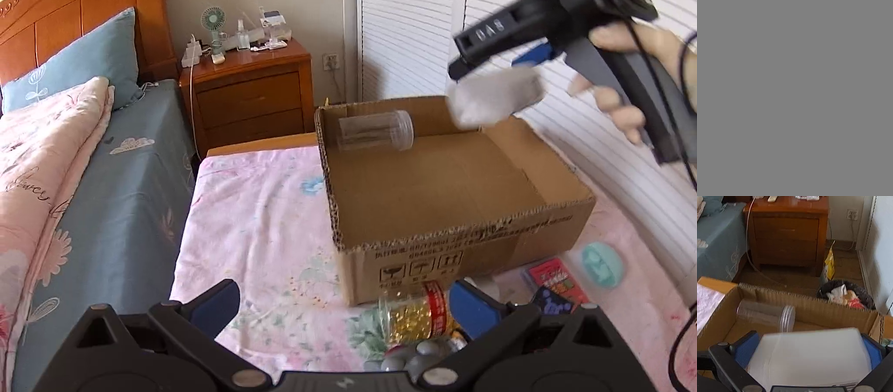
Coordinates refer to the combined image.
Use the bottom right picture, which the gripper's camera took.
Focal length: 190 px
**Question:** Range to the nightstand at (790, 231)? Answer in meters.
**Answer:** Around 1.043 m

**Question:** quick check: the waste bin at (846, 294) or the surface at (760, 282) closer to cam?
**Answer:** The waste bin at (846, 294)

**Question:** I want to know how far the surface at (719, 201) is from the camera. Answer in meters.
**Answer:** Around 0.973 m

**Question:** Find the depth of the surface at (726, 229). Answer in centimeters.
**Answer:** Around 86.8 cm

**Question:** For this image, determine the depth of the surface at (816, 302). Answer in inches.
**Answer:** Around 11.6 in

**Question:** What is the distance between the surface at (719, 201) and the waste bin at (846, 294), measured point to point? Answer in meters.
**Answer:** Around 0.887 m

